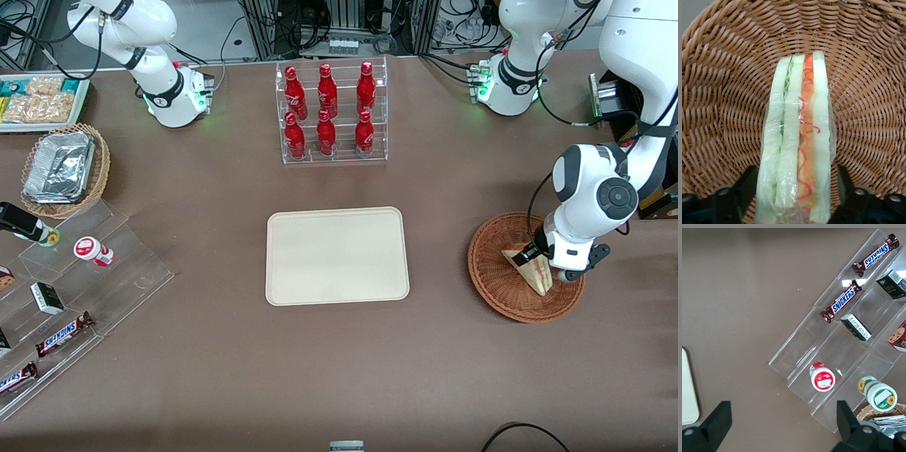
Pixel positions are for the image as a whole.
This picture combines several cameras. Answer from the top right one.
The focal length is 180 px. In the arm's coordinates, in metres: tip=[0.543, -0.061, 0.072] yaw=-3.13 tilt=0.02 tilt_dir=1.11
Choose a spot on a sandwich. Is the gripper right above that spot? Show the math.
Sandwich: at (801, 126)
Going straight down, the gripper lands at: (798, 172)
Offset right in the image ≈ 0.005 m
Offset up in the image ≈ 0.048 m
Image right, in the arm's axes = (cos(yaw), sin(yaw)) = (cos(-3.13), sin(-3.13)) = (-1.000, -0.012)
Image up, in the arm's axes = (-sin(yaw), cos(yaw)) = (0.012, -1.000)
Move = offset right × image right + offset up × image up = 0.005 × (-1.000, -0.012) + 0.048 × (0.012, -1.000) = (-0.004, -0.048) m
New position = tip + move = (0.543, -0.061) + (-0.004, -0.048) = (0.539, -0.109) m
Length of the move = √((-0.004)² + (-0.048)²) = 0.048 m
Lined up (within 0.02 m)? 0.048 ≥ 0.02, so no
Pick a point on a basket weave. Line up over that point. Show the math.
Basket weave: at (885, 93)
Going straight down, the gripper lands at: (798, 172)
Offset right in the image ≈ 0.096 m
Offset up in the image ≈ 0.067 m
Image right, in the arm's axes = (cos(yaw), sin(yaw)) = (cos(-3.13), sin(-3.13)) = (-1.000, -0.012)
Image up, in the arm's axes = (-sin(yaw), cos(yaw)) = (0.012, -1.000)
Move = offset right × image right + offset up × image up = 0.096 × (-1.000, -0.012) + 0.067 × (0.012, -1.000) = (-0.095, -0.068) m
New position = tip + move = (0.543, -0.061) + (-0.095, -0.068) = (0.448, -0.129) m
Length of the move = √((-0.095)² + (-0.068)²) = 0.117 m
Lined up before the move (within 0.02 m)? 0.117 ≥ 0.02, so no
